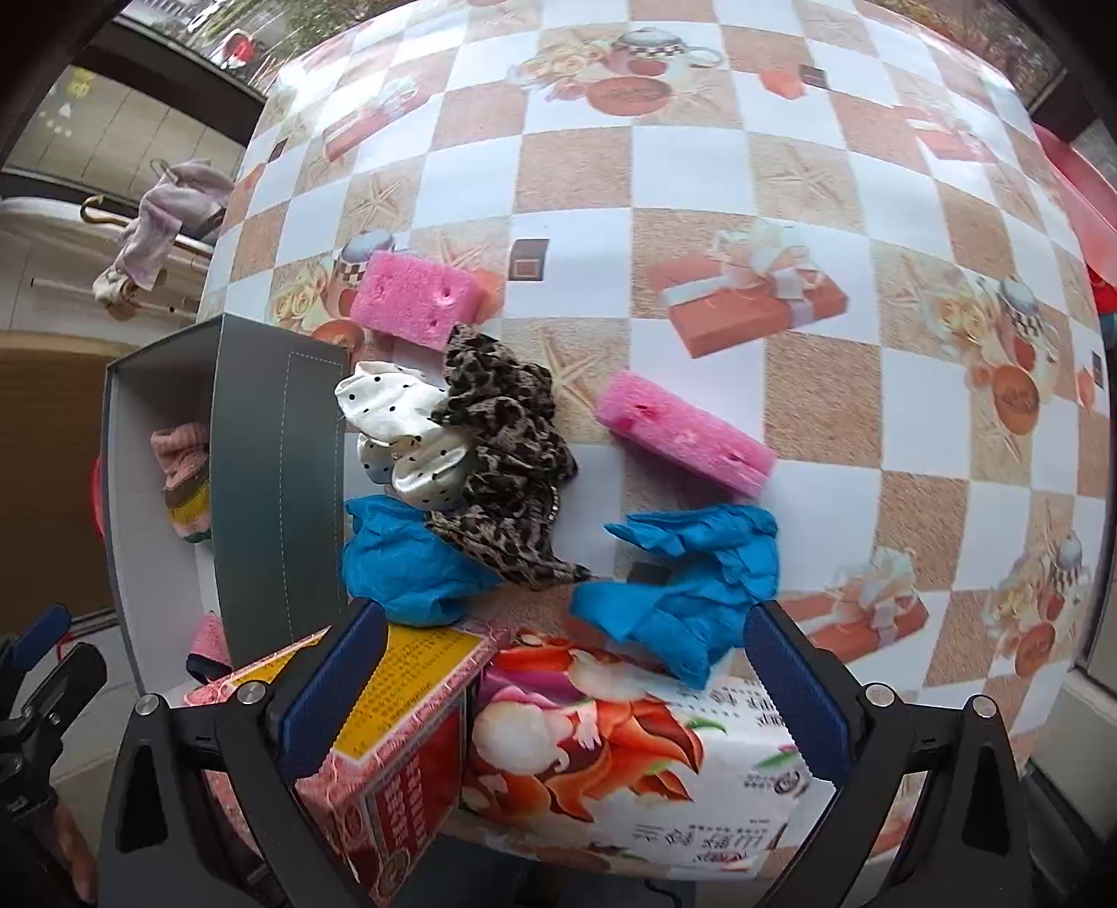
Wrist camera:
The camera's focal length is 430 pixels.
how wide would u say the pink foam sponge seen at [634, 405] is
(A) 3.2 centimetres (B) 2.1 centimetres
B

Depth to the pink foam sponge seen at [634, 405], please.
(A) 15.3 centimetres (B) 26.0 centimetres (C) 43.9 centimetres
A

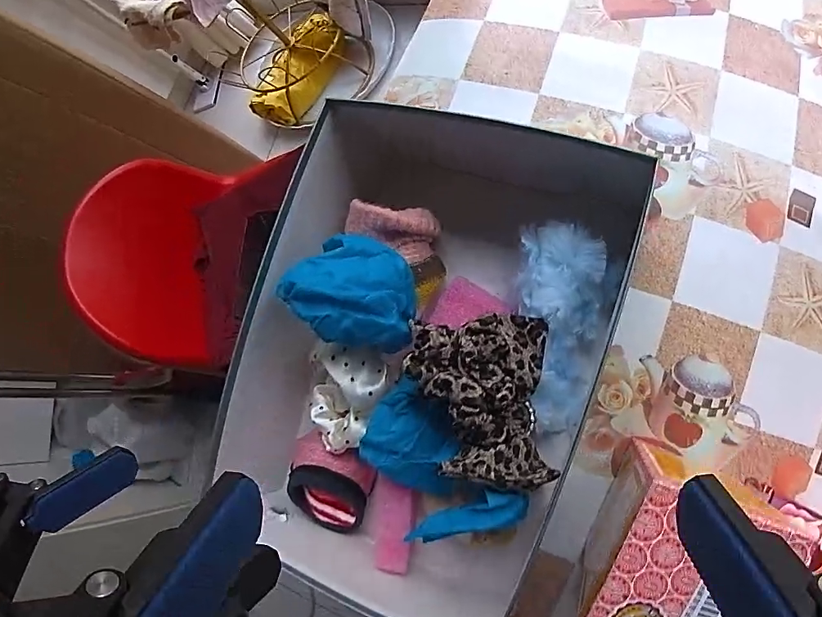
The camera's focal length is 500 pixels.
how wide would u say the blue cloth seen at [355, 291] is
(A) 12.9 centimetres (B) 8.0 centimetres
B

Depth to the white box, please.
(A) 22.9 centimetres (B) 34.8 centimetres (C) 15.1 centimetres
B

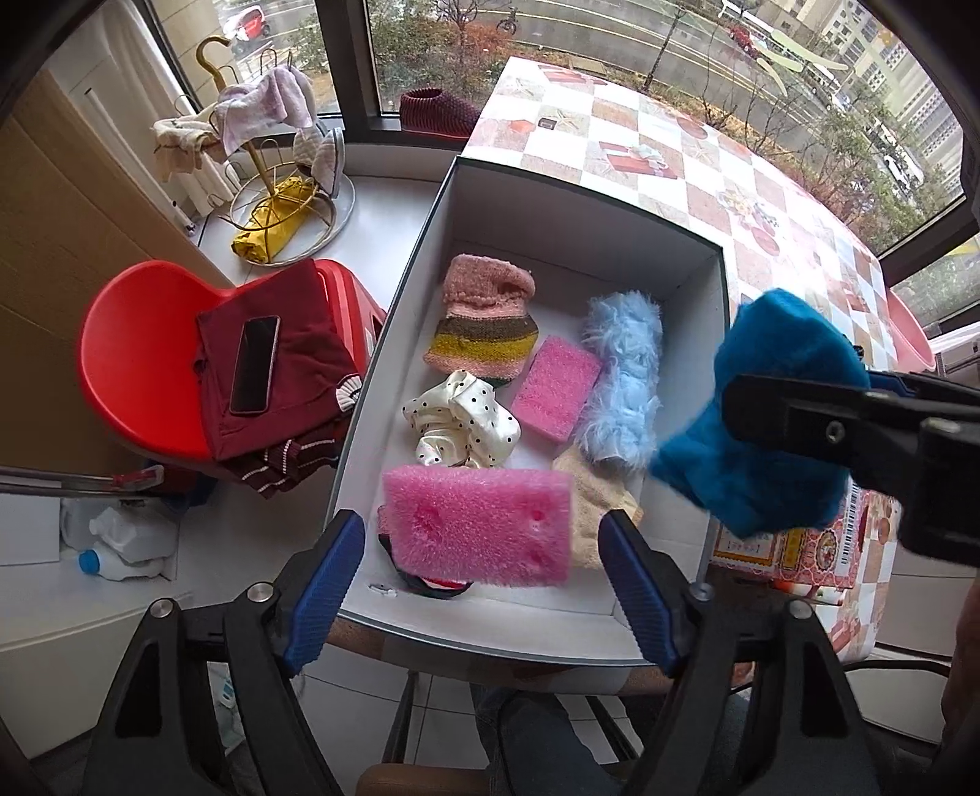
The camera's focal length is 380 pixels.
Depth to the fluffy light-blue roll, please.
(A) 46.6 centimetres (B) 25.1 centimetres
B

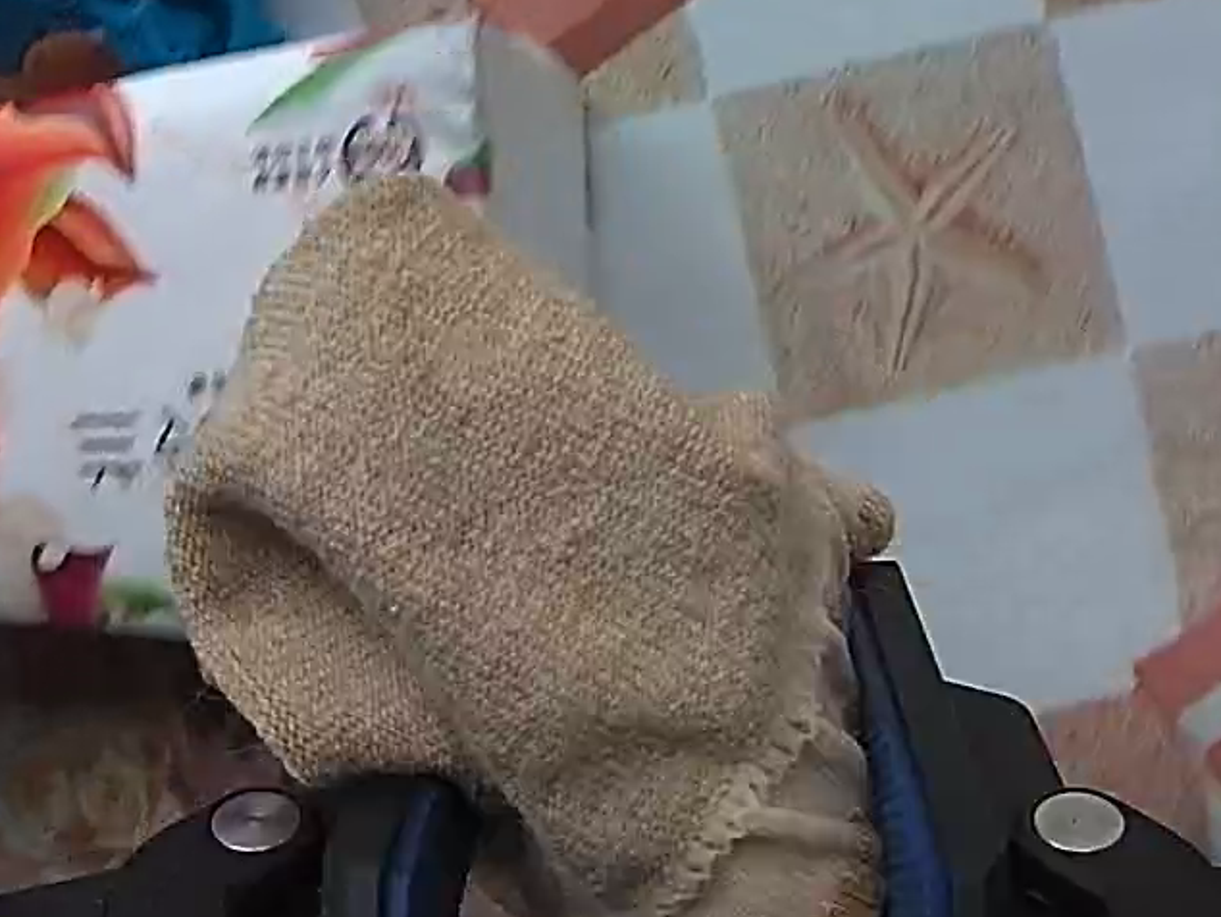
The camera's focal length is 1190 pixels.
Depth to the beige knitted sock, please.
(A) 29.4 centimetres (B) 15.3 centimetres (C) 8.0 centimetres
C

